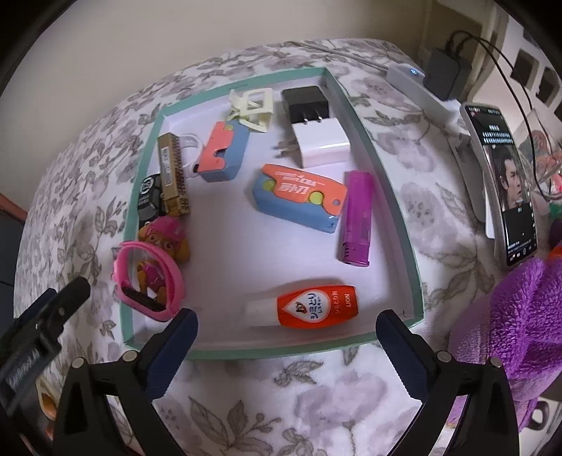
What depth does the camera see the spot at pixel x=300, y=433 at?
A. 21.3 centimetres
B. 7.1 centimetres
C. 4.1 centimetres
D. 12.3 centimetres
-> D.
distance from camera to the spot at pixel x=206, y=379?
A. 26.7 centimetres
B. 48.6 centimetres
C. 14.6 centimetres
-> C.
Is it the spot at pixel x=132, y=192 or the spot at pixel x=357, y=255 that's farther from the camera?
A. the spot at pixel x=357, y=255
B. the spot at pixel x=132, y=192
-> B.
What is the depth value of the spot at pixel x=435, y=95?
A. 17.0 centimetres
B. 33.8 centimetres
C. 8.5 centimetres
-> A.
